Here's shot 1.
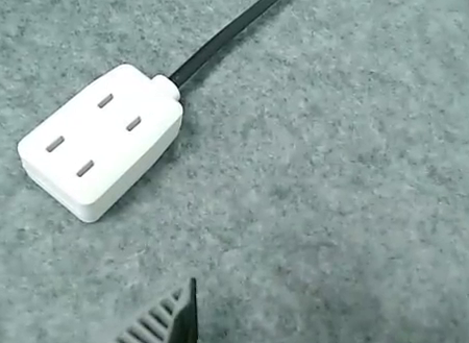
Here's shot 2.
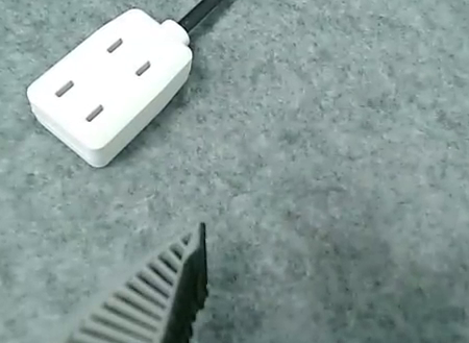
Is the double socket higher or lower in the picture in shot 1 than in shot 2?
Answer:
lower
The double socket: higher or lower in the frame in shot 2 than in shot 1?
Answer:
higher
